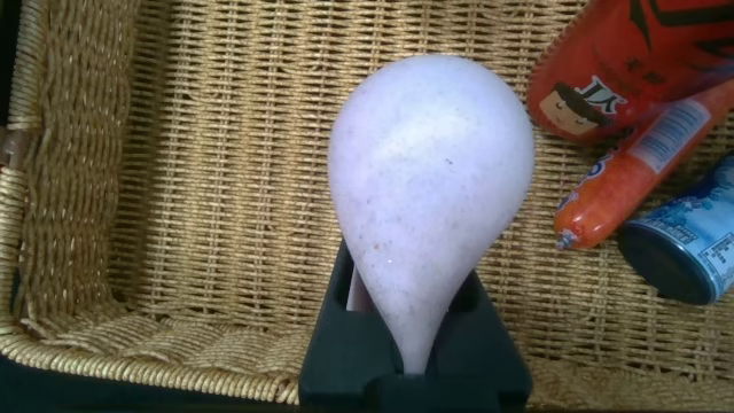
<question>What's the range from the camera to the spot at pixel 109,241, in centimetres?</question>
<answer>Approx. 21.7 cm.</answer>
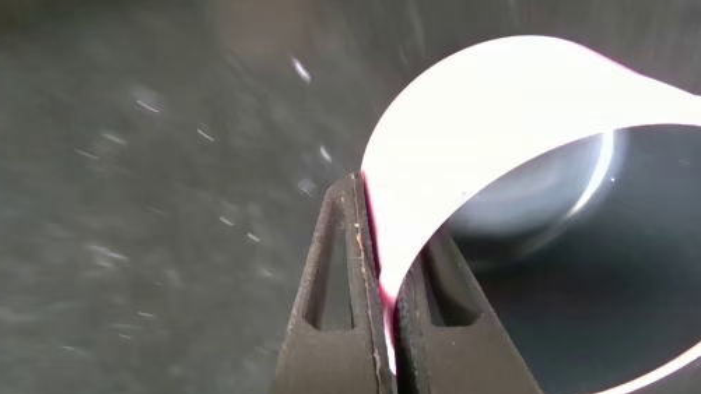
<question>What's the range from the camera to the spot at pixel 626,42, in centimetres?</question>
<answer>Approx. 20.6 cm.</answer>
